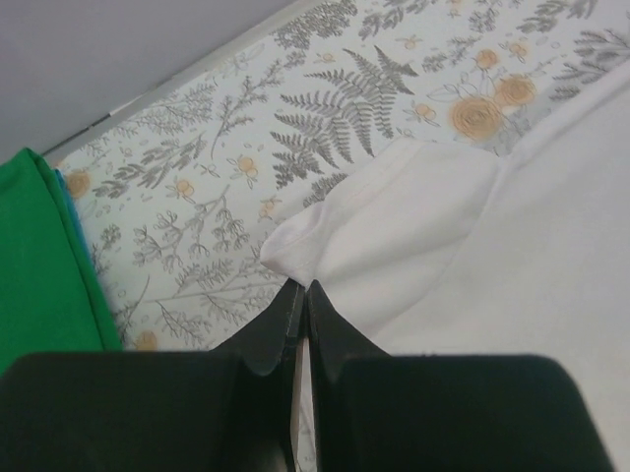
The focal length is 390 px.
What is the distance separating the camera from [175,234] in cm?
32.1

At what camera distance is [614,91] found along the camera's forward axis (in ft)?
0.971

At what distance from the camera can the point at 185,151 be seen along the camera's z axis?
34.2 cm

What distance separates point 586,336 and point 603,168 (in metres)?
0.124

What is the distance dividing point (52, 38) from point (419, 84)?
0.292 m

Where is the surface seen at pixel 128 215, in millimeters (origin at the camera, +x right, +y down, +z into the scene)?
(-154, -20, 332)

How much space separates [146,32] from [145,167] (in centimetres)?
11.3

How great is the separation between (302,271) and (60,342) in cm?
21.9

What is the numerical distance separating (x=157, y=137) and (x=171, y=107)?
1.24 inches

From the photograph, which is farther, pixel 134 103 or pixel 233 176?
pixel 134 103

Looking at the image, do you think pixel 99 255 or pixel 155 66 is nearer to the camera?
pixel 99 255

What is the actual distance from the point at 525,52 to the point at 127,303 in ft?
1.284

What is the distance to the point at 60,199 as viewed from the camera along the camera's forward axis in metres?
0.310

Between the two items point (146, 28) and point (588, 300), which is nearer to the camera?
point (588, 300)

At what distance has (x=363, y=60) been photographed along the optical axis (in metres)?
0.342

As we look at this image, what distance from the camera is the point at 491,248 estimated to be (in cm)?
27.4

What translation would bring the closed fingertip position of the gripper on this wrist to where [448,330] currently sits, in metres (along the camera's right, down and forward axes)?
(0.099, 0.045, 0.117)

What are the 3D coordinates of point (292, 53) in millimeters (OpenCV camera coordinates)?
(-13, -172, 355)

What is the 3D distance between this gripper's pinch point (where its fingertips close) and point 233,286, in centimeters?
16.4

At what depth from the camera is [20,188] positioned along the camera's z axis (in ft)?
0.990

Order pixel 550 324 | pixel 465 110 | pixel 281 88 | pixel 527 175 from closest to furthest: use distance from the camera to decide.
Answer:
pixel 550 324 → pixel 527 175 → pixel 465 110 → pixel 281 88

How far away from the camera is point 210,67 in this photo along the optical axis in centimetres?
36.3

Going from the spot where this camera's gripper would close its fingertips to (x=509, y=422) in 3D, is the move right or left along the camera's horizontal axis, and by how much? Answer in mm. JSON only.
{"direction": "right", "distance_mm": 17}

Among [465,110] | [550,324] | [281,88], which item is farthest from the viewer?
[281,88]

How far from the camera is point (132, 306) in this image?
309mm

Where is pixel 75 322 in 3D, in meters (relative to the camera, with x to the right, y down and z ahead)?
(-0.167, 0.060, 0.276)

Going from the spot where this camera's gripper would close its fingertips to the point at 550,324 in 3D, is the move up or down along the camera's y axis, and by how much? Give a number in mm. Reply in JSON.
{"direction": "down", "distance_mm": 39}
